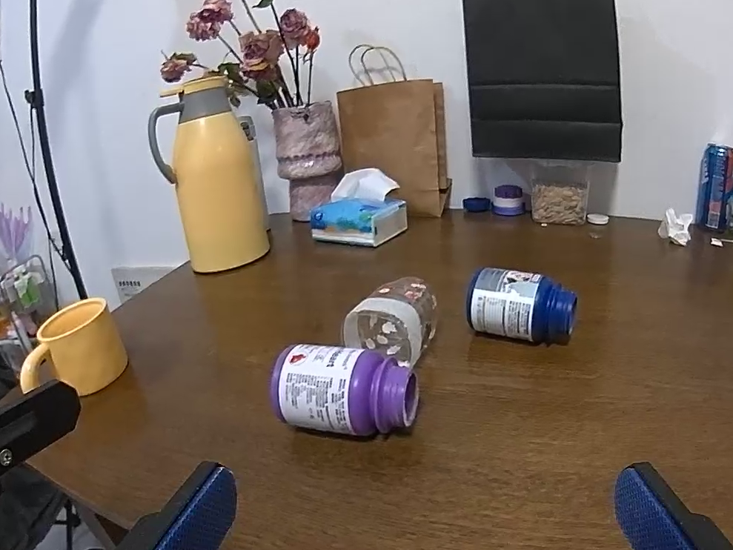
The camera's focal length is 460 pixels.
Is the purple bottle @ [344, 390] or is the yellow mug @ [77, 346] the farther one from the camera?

My answer is the yellow mug.

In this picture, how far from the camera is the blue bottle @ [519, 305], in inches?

Somewhere near 15.9 in.

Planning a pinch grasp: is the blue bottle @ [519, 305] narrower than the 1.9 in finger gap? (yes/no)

no

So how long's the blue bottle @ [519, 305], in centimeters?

10.2 cm, roughly.

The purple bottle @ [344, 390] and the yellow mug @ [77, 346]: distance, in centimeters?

31.4 cm

